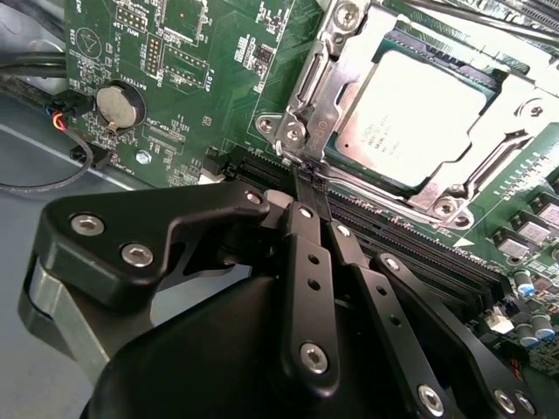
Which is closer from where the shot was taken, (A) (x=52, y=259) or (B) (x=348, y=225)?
(A) (x=52, y=259)

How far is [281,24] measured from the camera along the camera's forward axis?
123mm

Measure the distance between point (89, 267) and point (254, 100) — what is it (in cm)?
9.9

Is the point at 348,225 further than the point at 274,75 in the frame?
Yes

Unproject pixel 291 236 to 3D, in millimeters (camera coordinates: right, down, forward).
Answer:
(4, 9, 101)

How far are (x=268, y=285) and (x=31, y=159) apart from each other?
0.156m

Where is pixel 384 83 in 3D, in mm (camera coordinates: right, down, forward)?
(37, -43, 119)

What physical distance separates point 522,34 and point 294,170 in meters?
0.090

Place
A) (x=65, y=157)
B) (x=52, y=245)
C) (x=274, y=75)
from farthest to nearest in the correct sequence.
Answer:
(x=65, y=157) → (x=274, y=75) → (x=52, y=245)

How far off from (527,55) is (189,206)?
0.114 meters

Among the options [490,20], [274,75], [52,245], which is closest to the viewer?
[52,245]

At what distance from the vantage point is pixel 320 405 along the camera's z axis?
0.062m

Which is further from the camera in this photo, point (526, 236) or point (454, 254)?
point (454, 254)

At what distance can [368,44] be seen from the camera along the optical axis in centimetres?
11.3

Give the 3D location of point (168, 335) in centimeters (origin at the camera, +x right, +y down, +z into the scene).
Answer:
(-2.0, 2.3, 6.3)

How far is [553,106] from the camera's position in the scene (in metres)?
0.112

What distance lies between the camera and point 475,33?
4.24 inches

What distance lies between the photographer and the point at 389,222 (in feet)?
0.521

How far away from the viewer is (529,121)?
0.115 m

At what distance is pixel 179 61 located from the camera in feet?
0.465

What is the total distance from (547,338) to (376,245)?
0.310 ft

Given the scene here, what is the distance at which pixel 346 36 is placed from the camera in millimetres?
115
